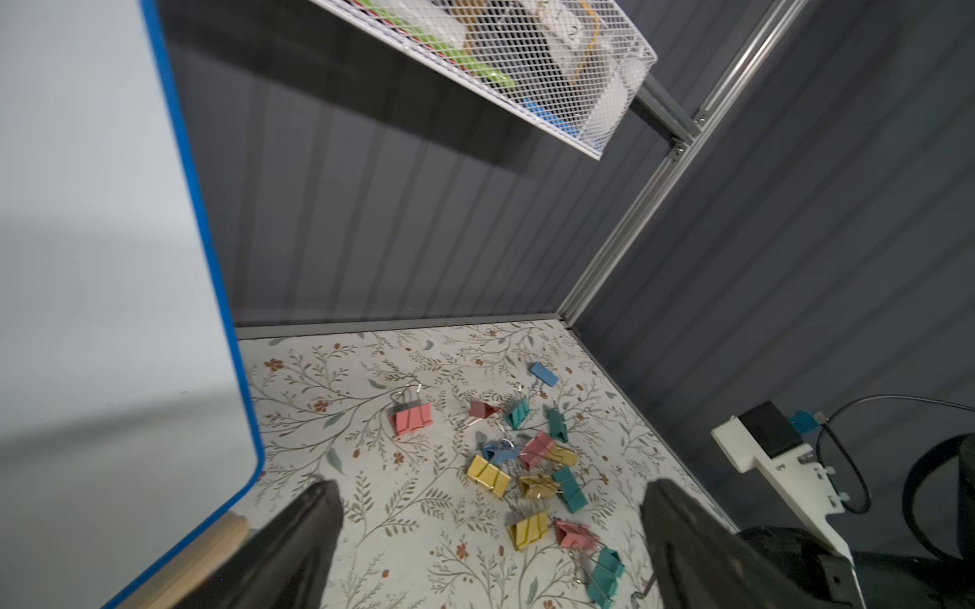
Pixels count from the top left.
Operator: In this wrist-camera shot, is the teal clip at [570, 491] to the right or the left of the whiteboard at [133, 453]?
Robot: Right.
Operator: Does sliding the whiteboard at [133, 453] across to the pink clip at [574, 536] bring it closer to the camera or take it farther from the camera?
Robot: Farther.
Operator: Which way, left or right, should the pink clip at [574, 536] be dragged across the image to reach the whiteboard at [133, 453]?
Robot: Left.
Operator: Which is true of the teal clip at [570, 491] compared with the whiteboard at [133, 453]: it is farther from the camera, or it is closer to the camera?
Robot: Farther.
